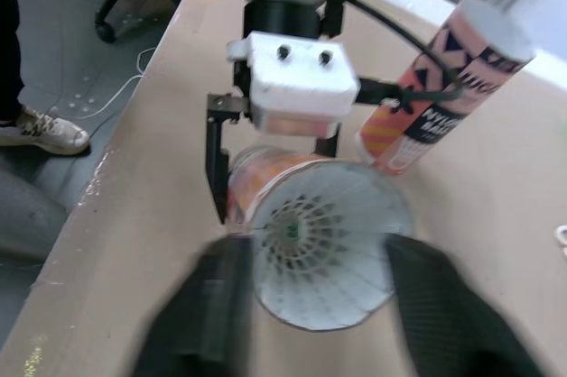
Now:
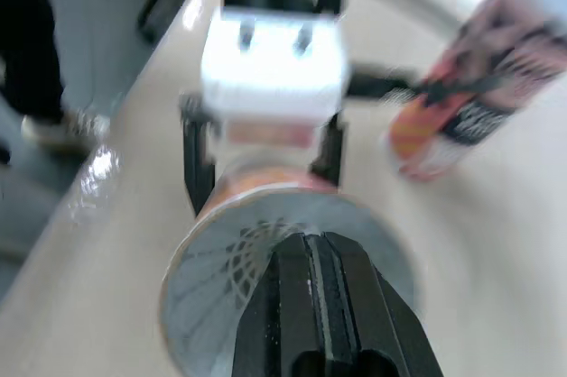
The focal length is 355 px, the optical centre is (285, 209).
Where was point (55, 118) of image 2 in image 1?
[11, 120]
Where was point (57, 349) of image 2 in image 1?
[91, 320]
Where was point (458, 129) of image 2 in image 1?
[420, 131]
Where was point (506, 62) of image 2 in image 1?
[458, 78]
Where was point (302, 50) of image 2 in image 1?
[324, 66]
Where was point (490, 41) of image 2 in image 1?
[445, 61]
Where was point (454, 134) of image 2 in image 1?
[417, 135]
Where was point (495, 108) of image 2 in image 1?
[448, 114]
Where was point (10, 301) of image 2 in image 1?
[43, 280]
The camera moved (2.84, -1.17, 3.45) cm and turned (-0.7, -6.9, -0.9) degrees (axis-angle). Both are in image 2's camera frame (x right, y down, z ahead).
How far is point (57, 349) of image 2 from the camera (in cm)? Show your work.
In image 1: (91, 320)
Lens distortion: small
Without the rotation = (91, 320) rotated by (0.7, 6.9, 0.9) degrees = (142, 307)
Shift in x = 142 − 57 = 85 px
Pixels from centre = 142 − 285 = -143 px
Depth = (focal length × move right − pixels from centre × move ahead) ÷ shift = (355 × 2.84 − (-143) × 3.45) ÷ 85 = (1008.2 − (-493.35)) ÷ 85 = 1501.55 ÷ 85 = 17.7 cm
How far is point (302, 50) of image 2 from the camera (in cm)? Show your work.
In image 1: (324, 66)
Lens distortion: small
Without the rotation = (324, 66) rotated by (0.7, 6.9, 0.9) degrees = (371, 59)
Shift in x = 371 − 302 = 69 px
Pixels from centre = 371 − 285 = 86 px
Depth = (focal length × move right − pixels from centre × move ahead) ÷ shift = (355 × 2.84 − 86 × 3.45) ÷ 69 = (1008.2 − 296.7) ÷ 69 = 711.5 ÷ 69 = 10.3 cm
